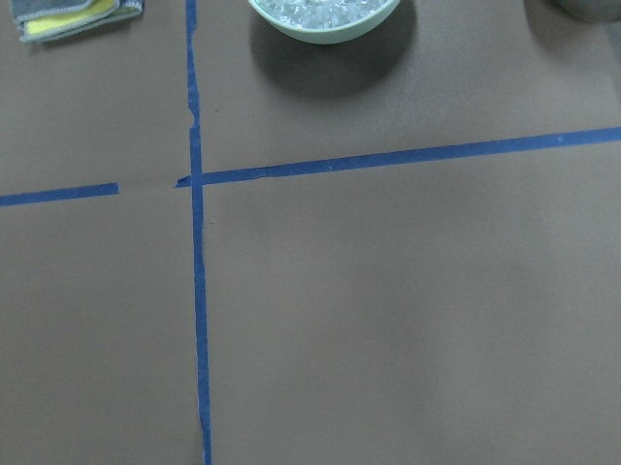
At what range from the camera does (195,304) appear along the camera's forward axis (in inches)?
14.48

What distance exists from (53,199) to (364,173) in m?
0.28

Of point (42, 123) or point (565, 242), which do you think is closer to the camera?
point (565, 242)

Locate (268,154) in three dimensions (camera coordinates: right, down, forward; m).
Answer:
(-0.036, -0.063, 0.368)

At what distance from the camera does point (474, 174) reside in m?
0.34

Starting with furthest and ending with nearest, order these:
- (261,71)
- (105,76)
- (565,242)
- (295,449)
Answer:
(105,76), (261,71), (295,449), (565,242)

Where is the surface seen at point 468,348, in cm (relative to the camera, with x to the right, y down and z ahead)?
(11.4, 8.6, 32.8)

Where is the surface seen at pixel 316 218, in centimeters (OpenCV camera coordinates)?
(0.4, -1.0, 35.6)

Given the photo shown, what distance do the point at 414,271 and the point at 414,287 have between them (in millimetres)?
12

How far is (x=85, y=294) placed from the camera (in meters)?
0.39

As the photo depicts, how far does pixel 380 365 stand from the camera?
33.8cm

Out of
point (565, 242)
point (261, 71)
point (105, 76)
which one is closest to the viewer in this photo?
point (565, 242)

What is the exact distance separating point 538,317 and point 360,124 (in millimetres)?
195

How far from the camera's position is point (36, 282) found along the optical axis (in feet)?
1.30

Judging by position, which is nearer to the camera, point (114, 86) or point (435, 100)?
point (435, 100)

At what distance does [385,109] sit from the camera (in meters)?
0.35

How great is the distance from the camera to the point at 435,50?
351 mm

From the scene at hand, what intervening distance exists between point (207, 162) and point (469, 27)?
23.4cm

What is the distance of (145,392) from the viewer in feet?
1.21

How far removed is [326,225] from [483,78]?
0.539 feet

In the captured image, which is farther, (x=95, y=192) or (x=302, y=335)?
(x=95, y=192)

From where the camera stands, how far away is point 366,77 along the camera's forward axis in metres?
0.36

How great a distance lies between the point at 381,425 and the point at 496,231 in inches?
6.61
